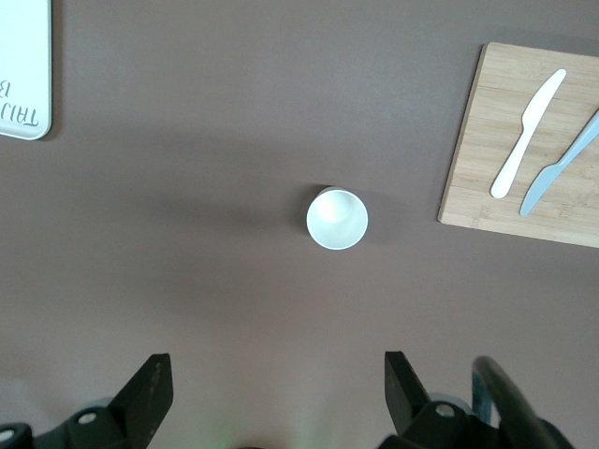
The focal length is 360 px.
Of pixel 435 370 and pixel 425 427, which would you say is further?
pixel 435 370

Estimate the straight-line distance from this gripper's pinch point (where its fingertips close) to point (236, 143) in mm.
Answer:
395

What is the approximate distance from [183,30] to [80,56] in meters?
0.148

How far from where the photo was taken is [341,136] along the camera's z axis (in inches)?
19.68

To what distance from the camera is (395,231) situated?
1.757ft

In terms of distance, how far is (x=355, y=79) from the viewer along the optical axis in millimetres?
478

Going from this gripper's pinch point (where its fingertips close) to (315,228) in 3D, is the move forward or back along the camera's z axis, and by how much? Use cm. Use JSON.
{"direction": "forward", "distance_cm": 31.9}

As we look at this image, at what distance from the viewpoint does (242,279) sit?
1.858 feet

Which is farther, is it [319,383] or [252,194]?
[319,383]

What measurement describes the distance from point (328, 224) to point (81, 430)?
428mm

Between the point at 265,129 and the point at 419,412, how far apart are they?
44.7 cm

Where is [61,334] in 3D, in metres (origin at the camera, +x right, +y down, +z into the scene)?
(-0.408, 0.184, 0.609)

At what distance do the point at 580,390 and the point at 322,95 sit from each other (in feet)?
2.092

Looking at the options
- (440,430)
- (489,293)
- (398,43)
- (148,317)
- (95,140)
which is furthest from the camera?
(148,317)

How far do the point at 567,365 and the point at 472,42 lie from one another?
1.729ft

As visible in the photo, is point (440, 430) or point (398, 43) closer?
point (440, 430)

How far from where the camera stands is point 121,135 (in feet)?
1.673

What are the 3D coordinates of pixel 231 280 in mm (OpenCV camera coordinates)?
(-109, 85, 568)

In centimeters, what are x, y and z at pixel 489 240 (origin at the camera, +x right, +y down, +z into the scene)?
(27.9, 2.2, 53.3)

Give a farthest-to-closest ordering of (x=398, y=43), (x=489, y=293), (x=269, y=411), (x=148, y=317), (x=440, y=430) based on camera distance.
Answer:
(x=269, y=411) > (x=148, y=317) > (x=489, y=293) > (x=398, y=43) > (x=440, y=430)

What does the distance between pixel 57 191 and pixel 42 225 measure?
6.5cm

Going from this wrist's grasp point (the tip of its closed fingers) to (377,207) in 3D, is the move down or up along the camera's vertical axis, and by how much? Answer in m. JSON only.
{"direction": "up", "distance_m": 0.087}

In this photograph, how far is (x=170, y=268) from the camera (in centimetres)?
56.6

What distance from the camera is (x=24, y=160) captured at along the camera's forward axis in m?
0.525

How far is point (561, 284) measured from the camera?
0.548 m

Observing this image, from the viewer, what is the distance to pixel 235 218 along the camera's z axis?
0.539 meters

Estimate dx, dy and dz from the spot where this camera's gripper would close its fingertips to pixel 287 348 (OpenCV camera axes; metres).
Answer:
(-0.012, 0.143, 0.435)
